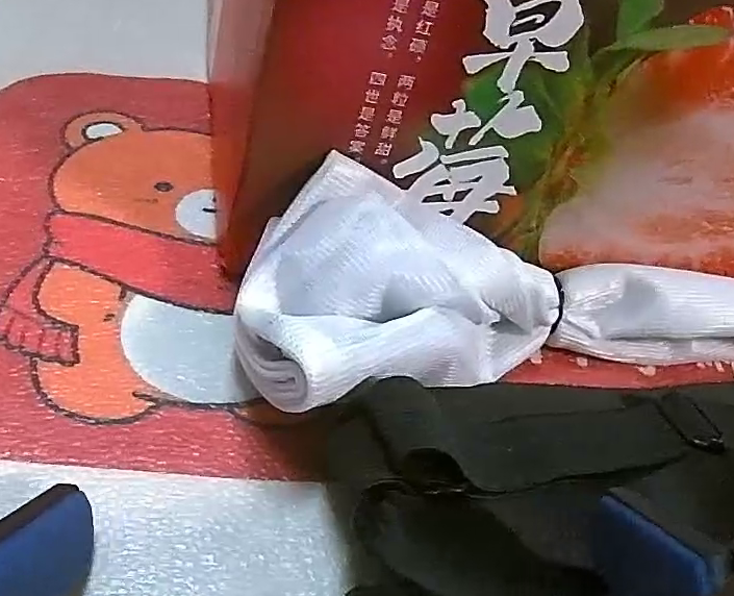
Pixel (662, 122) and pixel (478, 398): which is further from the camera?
pixel (662, 122)
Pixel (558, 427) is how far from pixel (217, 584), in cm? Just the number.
8.4
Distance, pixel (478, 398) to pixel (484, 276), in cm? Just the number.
3.9
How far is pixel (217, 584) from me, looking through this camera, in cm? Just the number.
15.2
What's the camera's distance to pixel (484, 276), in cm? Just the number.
19.5
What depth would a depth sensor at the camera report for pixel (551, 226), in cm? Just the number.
22.2
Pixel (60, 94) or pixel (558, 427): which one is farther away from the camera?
pixel (60, 94)
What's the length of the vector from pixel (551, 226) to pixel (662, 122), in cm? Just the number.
4.6
